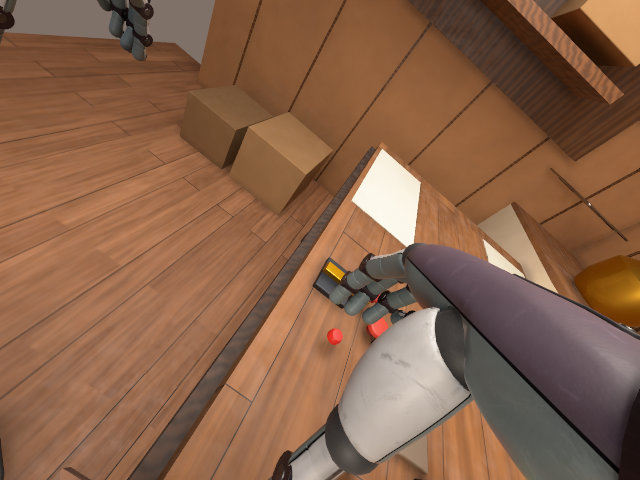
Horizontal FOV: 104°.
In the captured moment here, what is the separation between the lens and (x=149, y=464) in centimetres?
29.4

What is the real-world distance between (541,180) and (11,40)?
3.439 metres

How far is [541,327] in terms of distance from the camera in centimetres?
5.6

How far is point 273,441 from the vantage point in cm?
32.9

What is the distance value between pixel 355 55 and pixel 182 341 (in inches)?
79.31

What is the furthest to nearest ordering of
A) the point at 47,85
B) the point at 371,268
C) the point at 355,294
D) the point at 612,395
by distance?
the point at 47,85 → the point at 355,294 → the point at 371,268 → the point at 612,395

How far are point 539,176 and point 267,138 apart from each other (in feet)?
6.146

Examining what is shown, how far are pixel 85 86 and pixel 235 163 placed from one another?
99.4 cm

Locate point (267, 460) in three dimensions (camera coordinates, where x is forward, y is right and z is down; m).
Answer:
(0.314, -0.066, 0.276)

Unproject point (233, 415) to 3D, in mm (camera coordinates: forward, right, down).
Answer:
(322, -111, 225)

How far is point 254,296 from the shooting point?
1371 millimetres

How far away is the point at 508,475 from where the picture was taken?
0.509m

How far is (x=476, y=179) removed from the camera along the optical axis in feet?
6.228

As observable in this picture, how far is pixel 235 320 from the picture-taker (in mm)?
1243

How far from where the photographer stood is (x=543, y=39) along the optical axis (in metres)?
1.139

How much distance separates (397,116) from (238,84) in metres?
1.358

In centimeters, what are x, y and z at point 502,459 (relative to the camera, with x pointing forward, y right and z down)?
(52.4, 38.1, 45.8)

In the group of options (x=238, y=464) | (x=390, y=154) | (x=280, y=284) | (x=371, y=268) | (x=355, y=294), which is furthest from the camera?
(x=390, y=154)

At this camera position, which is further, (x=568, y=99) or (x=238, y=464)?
(x=568, y=99)

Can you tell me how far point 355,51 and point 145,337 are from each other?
206.2 cm

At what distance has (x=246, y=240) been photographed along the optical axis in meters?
1.555

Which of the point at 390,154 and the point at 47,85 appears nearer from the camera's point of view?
the point at 390,154

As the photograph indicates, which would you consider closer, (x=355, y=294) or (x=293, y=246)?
(x=355, y=294)
